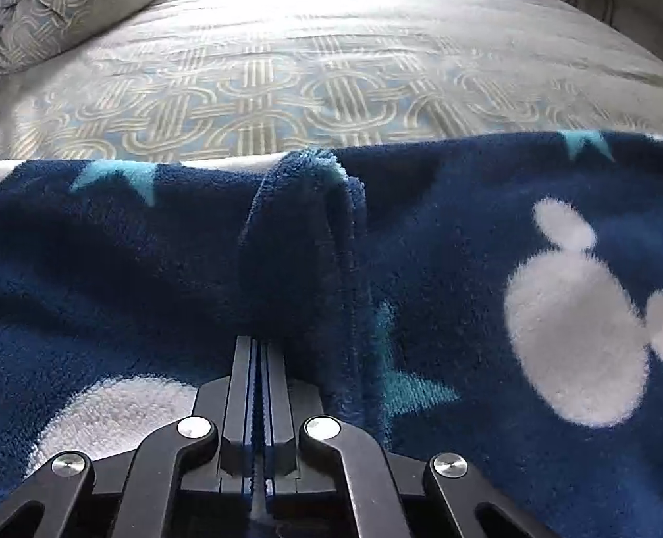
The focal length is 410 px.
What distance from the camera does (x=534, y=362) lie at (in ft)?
0.420

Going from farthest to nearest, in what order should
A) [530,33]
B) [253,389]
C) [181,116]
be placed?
[530,33]
[181,116]
[253,389]

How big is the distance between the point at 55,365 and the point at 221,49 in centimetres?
34.0

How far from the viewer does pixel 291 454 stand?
0.256 feet

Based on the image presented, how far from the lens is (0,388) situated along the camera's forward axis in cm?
10.2

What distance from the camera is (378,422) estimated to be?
0.373 ft

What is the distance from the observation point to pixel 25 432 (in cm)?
9.5

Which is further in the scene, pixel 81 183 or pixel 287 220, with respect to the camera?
pixel 81 183

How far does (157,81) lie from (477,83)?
0.896ft

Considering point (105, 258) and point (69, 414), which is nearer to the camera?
point (69, 414)

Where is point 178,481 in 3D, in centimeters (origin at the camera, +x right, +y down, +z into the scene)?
(-2.6, 4.0, 6.3)

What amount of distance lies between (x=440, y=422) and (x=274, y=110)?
21.8 cm

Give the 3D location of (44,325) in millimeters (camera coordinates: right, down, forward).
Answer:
(-102, 23, 119)

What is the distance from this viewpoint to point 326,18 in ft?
1.328

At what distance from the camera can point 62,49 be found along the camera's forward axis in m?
0.393

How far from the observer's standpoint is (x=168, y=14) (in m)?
0.469

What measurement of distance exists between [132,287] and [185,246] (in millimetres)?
24

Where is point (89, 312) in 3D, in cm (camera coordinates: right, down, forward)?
(-8.4, 1.7, 12.4)

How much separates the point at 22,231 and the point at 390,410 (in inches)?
5.99

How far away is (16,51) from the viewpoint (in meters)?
0.359

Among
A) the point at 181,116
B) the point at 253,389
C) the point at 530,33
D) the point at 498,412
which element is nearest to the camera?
the point at 253,389

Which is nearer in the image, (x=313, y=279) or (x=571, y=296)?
(x=313, y=279)

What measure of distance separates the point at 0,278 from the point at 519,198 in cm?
21.9
